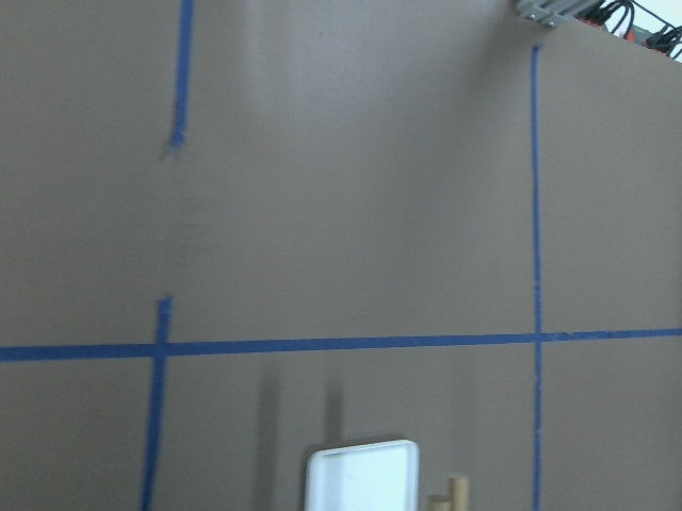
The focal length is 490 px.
### Estimate the distance between the camera and the spot at (622, 53). Round it. Reply in plain English.
26 inches, roughly.

### Camera distance of the spot at (631, 249)? Round it. Reply in plain English.
Roughly 26 inches from the viewpoint.

### How far does the spot at (288, 250) lie from the point of view of this shot? Round it. Reply in plain English.
17 inches.

### Which object lies further away from the lens, the spot at (376, 159) or the spot at (634, 427)? Reply in plain English.
The spot at (634, 427) is further away.

